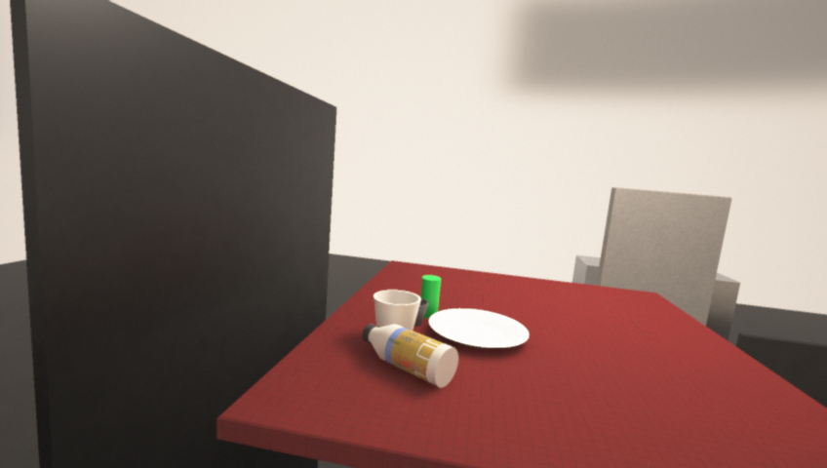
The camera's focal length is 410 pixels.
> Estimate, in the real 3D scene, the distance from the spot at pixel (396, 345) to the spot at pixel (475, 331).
9.3 in.
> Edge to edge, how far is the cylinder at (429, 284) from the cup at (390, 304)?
3.4 in.
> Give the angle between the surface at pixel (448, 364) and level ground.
90 degrees.
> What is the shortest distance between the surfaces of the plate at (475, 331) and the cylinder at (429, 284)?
0.5 in.
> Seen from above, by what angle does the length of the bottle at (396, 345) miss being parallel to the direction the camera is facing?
51 degrees.
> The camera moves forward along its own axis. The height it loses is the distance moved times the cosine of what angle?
81 degrees.
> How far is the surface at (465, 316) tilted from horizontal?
22 degrees.
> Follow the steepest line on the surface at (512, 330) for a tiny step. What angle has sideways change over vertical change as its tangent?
68 degrees.
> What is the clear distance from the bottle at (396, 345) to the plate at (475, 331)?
3.1 in.
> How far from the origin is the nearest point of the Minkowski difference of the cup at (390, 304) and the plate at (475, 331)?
1.5 in.
